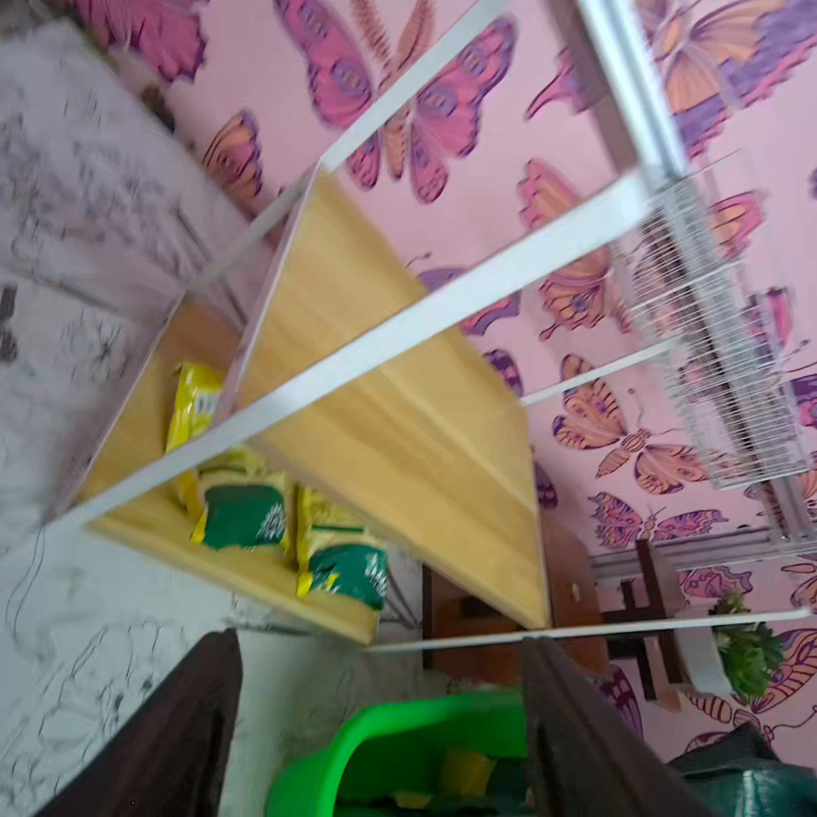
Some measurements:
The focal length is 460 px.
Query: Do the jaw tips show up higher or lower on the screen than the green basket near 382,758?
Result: In the picture, the jaw tips appear higher than the green basket near 382,758.
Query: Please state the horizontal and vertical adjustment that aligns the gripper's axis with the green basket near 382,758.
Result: You'd move 1 millimeter to the right and 388 millimeters down.
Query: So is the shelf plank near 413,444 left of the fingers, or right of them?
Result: The shelf plank near 413,444? right.
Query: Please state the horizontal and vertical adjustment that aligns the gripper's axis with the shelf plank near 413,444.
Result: To line the gripper up with the shelf plank near 413,444 in its own frame, it should move 19 millimeters right and 58 millimeters down.
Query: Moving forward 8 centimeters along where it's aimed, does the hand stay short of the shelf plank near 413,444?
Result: Yes
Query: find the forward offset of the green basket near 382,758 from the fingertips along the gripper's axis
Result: Still 180 millimeters.
